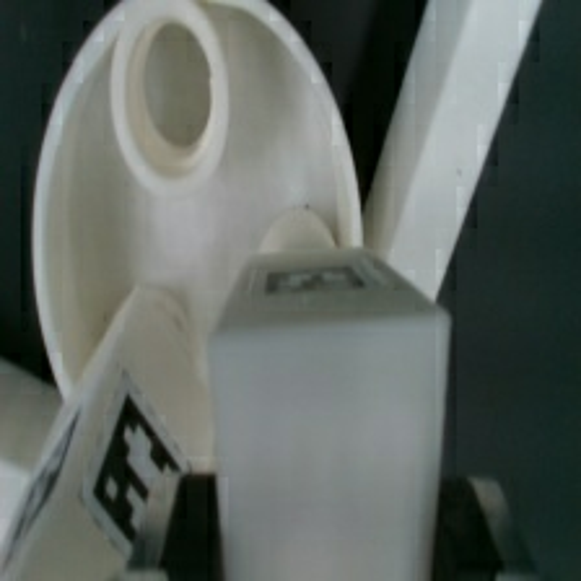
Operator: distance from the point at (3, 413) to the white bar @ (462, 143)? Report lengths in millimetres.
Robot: I get 160 mm.
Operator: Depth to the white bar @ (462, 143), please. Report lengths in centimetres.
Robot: Around 13.2 cm.
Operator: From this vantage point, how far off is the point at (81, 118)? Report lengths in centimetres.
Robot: Approximately 12.3 cm.
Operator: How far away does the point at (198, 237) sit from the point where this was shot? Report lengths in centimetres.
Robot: The camera is 14.8 cm from the point at (198, 237).
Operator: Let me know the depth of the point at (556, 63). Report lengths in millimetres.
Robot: 163 mm from the camera.
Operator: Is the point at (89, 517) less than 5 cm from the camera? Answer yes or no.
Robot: No.
